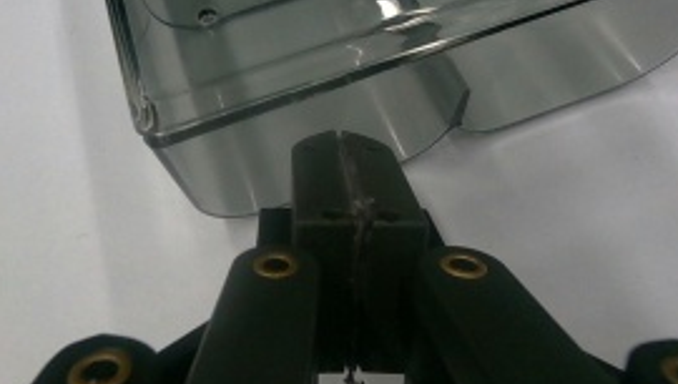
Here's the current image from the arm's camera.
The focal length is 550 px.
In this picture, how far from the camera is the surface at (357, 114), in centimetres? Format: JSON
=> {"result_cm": 9.0}
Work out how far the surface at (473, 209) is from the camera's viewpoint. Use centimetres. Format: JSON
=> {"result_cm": 13.0}
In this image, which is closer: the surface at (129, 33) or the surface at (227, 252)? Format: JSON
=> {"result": "surface at (129, 33)"}
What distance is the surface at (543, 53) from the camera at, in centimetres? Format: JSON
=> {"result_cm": 11.0}
